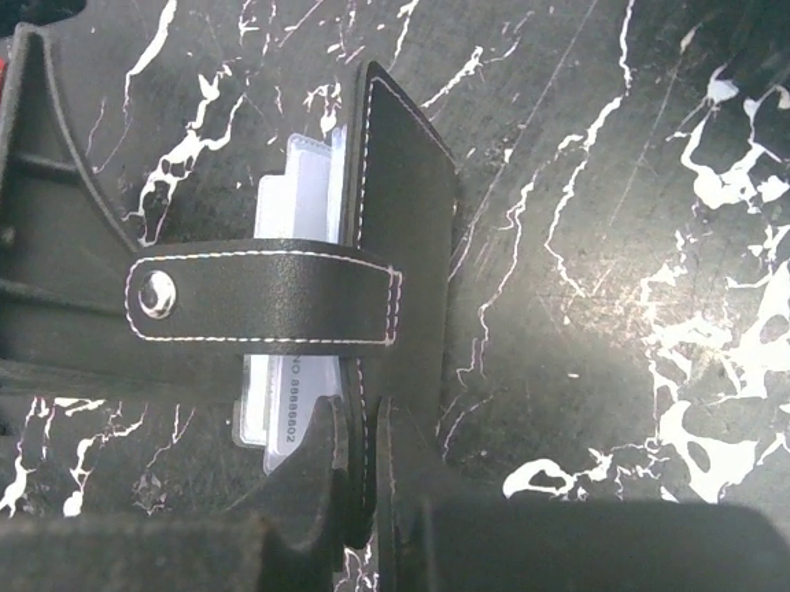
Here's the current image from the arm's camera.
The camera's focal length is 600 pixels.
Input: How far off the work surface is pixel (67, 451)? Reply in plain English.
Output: Its height is 0.0 centimetres.
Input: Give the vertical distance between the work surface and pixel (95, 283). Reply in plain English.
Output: It's 6.3 centimetres up.
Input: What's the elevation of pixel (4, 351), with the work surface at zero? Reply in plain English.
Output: It's 8.4 centimetres up.
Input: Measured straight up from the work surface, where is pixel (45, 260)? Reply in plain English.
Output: It's 7.4 centimetres up.
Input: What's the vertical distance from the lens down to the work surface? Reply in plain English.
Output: It's 20.1 centimetres up.
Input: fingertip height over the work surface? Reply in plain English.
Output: The tips are 6.0 centimetres up.
